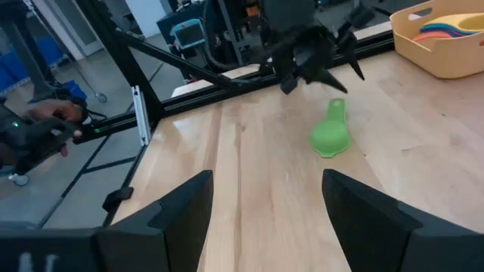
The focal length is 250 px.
Query: How far from the green measuring cup near [330, 139] is the yellow basket near [449, 57]? Give it in cm. Digits only.
Result: 24.4
Query: What's the green measuring cup near [330, 139]'s width? Give it in cm. Digits only.
Result: 4.9
